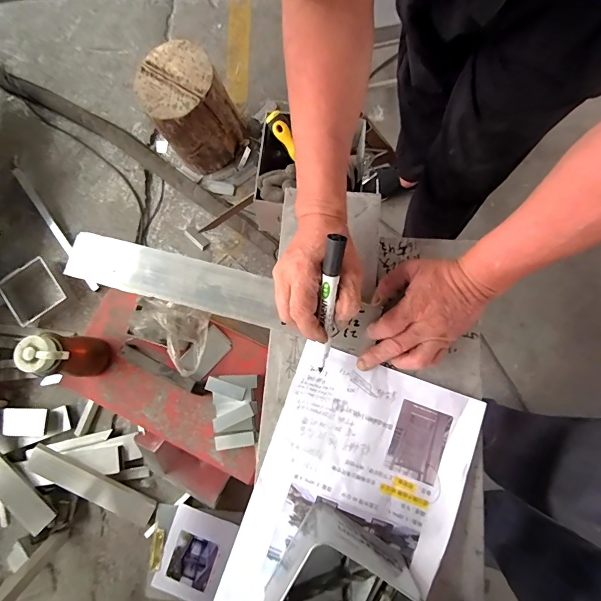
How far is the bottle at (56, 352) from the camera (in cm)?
69.3
